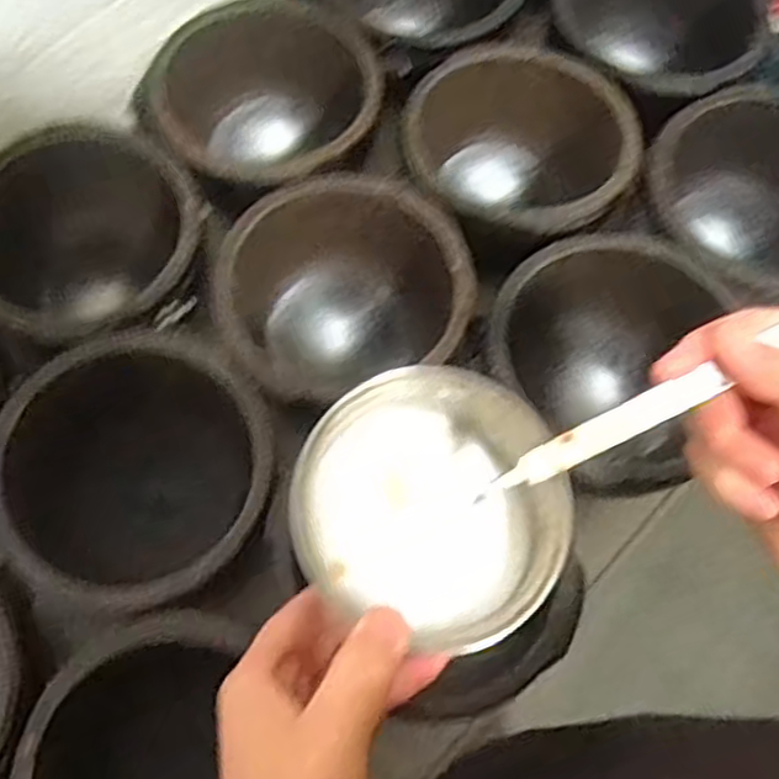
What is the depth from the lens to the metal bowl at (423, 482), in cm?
31.5
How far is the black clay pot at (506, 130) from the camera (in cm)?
52.0
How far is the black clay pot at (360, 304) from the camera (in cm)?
47.5
